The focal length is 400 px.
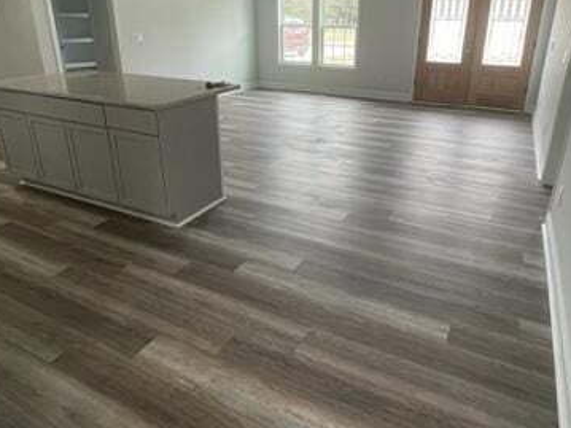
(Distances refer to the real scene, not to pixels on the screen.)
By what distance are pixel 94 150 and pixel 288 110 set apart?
3.94 m

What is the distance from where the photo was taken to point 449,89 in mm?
6793

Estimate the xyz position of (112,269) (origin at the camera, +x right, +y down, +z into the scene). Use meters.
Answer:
(-1.07, 0.32, 2.66)

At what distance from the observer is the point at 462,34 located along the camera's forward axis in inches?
251

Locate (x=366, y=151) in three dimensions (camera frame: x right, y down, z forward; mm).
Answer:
(985, -769, 4625)

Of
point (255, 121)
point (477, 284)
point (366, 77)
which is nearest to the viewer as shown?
point (477, 284)

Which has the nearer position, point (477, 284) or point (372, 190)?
point (477, 284)

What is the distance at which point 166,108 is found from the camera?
8.91 feet

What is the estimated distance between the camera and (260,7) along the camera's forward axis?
7947 mm

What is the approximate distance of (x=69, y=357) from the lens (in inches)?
81.3

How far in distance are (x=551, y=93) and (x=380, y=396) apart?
12.8ft

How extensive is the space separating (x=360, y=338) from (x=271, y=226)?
122 centimetres

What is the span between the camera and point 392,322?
2189mm

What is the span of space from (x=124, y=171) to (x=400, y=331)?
2.24m

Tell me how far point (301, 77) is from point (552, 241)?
6473 millimetres

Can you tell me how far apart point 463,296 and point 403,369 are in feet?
2.28

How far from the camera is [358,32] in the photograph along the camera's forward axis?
7.12 m

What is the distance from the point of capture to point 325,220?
125 inches

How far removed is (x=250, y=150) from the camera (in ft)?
15.4

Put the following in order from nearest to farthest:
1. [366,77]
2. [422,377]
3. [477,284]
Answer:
[422,377] < [477,284] < [366,77]

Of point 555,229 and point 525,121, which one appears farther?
point 525,121

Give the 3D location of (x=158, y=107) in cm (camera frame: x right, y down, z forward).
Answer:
(-83, -72, 262)
